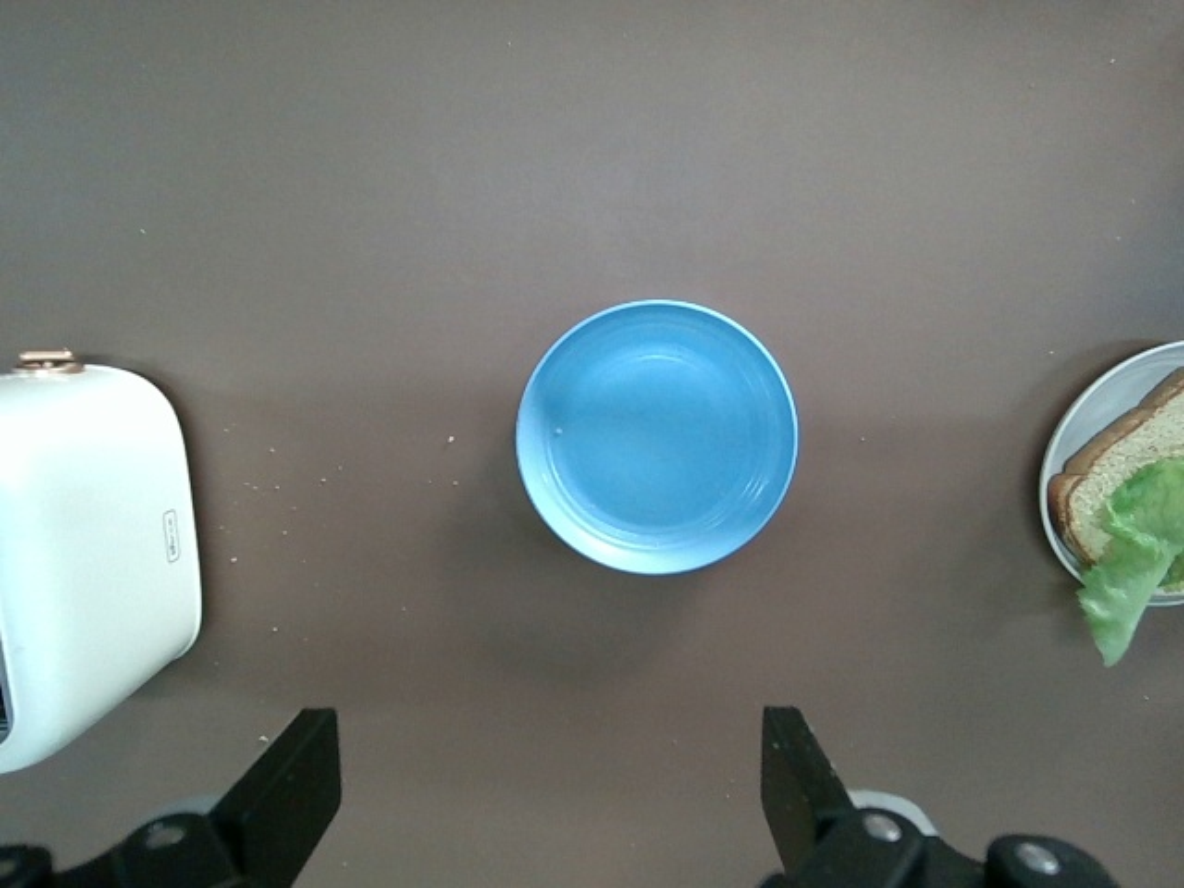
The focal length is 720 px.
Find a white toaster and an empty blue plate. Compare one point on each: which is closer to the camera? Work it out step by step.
White toaster: pixel (84, 555), depth ≈ 42.2 cm
Empty blue plate: pixel (655, 433), depth ≈ 52.5 cm
Compare the depths: 42.2 < 52.5
Answer: white toaster
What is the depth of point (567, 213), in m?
0.50
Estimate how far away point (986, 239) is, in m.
0.50
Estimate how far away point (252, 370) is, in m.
0.52
